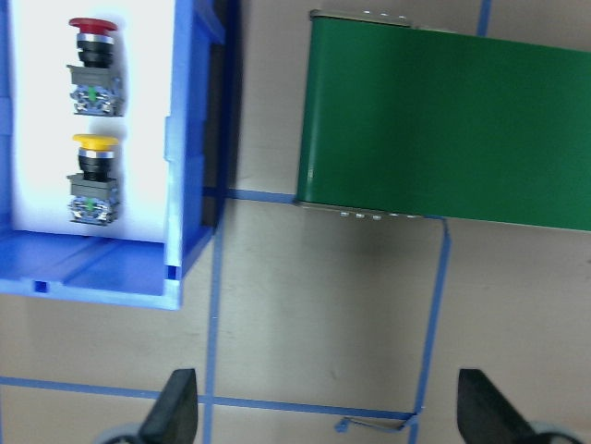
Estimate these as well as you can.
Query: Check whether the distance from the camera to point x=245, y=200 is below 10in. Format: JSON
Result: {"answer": false}
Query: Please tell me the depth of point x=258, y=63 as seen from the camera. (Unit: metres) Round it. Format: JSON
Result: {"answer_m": 0.41}
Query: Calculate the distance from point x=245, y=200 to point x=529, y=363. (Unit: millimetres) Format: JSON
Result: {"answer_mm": 370}
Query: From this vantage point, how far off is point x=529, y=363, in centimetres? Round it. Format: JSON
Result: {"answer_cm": 49}
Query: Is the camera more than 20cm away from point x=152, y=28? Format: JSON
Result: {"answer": true}
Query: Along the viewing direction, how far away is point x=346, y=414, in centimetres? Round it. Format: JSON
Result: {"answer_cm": 50}
